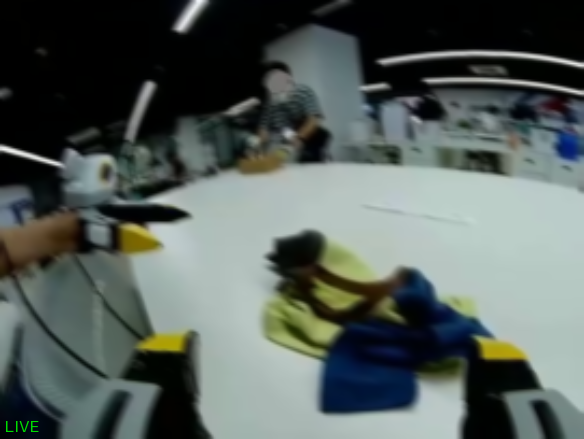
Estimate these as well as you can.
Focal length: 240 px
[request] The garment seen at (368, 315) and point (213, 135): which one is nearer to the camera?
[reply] I'd say the garment seen at (368, 315).
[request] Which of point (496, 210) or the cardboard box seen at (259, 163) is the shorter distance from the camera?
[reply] Closer: point (496, 210)
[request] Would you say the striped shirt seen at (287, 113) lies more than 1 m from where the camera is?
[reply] yes
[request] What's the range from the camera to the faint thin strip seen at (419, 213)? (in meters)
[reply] I'd say 0.532 m.
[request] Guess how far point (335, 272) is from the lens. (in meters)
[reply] Estimated at 0.325 m.
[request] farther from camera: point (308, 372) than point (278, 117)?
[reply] no
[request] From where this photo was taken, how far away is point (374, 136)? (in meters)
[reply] Approximately 2.606 m.
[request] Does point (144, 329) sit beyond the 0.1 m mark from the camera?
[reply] yes
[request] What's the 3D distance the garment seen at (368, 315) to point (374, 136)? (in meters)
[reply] They're about 2.739 m apart.
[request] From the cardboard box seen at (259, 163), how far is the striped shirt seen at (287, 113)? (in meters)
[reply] About 0.534 m, straight-line.
